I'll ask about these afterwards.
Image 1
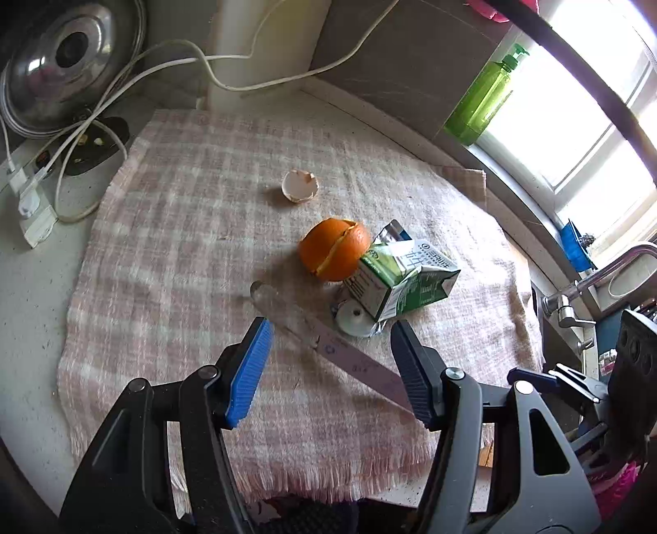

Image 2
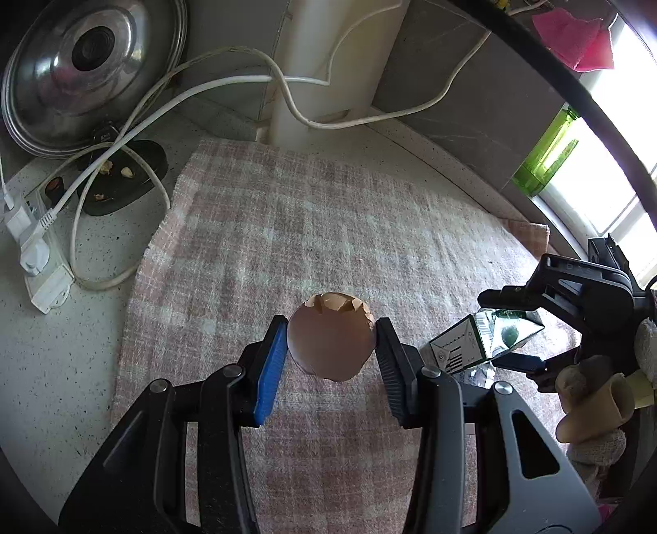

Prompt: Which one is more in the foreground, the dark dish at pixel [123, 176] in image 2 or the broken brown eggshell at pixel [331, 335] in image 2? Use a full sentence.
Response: Checking the dark dish at pixel [123, 176] in image 2 against the broken brown eggshell at pixel [331, 335] in image 2, the one with less depth is the broken brown eggshell.

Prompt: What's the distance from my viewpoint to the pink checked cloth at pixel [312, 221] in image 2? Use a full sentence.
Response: By my estimate, the pink checked cloth at pixel [312, 221] in image 2 is 0.258 meters from the camera.

